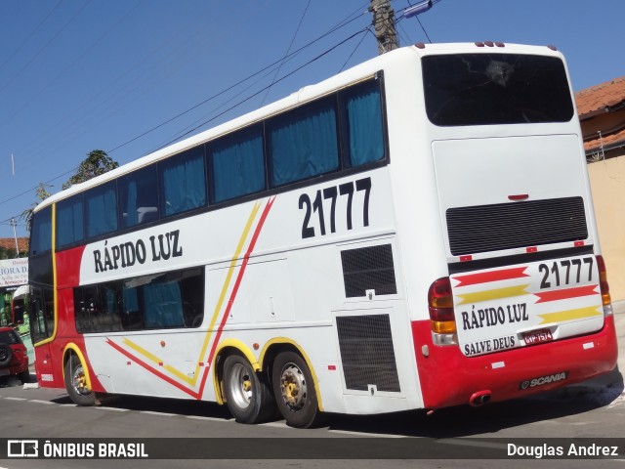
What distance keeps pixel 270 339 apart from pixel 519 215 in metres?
3.76

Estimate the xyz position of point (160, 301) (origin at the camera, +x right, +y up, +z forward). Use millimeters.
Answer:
(-2453, -1081, 13414)

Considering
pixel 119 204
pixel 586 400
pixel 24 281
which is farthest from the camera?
pixel 24 281

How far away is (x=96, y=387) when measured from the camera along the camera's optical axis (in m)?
16.0

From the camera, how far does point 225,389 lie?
12.0 m

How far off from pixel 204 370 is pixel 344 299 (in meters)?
3.76

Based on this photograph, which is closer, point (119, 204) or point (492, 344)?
point (492, 344)

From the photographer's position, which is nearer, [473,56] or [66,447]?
[473,56]

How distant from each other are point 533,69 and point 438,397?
12.7 ft

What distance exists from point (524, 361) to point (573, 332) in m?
0.79

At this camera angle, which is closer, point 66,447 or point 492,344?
point 492,344

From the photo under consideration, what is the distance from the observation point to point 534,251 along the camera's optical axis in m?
8.91

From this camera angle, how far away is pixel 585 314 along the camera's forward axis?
920cm

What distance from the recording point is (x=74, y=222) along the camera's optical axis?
626 inches

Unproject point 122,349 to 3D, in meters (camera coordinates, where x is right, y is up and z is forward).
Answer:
(-3.37, -2.04, 14.75)

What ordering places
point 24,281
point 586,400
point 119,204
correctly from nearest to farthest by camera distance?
point 586,400
point 119,204
point 24,281

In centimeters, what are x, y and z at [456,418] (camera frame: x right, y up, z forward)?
(180, -230, 1038)

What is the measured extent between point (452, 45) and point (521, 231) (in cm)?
212

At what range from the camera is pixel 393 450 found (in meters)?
8.68

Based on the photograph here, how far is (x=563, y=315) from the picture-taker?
9.03 meters

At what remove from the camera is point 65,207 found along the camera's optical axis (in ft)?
53.2

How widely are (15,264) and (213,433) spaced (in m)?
37.3

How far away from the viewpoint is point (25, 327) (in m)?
41.8
